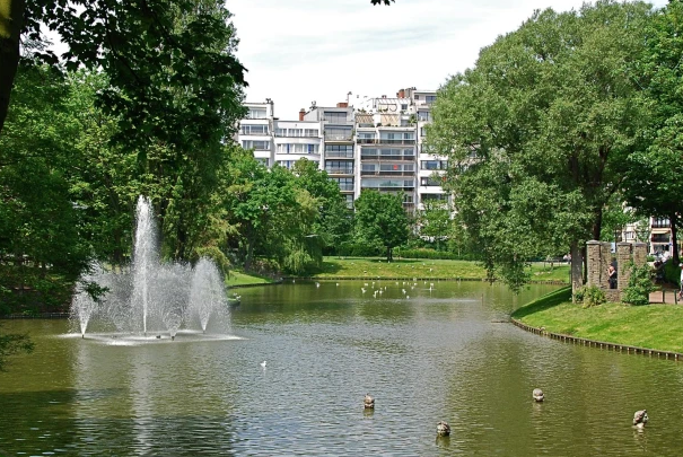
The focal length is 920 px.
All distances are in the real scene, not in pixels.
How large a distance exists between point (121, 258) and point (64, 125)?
64.1 ft

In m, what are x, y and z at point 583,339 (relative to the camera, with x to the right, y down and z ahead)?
(11.24, 5.15, 43.32)

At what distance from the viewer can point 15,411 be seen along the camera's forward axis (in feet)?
83.8

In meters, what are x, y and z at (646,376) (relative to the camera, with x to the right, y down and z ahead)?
(10.77, 5.23, 32.98)

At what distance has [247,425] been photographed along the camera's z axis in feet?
79.6

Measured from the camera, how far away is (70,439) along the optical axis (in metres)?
22.2

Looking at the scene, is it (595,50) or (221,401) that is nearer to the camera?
(221,401)

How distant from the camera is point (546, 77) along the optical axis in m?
52.0

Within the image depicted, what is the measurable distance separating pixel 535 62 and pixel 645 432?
33.5 meters

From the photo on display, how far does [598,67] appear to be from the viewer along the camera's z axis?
51582 millimetres

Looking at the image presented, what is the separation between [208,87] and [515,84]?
142 ft

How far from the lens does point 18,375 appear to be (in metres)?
32.1

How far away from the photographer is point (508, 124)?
172ft

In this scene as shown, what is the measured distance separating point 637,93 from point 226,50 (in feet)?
80.0

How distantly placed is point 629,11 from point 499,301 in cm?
2496

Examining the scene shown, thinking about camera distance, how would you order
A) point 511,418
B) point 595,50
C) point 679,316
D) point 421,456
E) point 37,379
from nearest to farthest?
point 421,456 < point 511,418 < point 37,379 < point 679,316 < point 595,50

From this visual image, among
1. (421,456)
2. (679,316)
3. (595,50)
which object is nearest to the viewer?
(421,456)

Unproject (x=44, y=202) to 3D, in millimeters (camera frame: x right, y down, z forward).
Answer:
(-8189, -716, 25113)

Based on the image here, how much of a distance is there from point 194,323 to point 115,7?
3901cm

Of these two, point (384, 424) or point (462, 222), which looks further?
point (462, 222)

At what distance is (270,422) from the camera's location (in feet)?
81.2

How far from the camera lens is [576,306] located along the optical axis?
164 feet

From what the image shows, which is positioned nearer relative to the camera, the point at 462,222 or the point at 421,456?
the point at 421,456
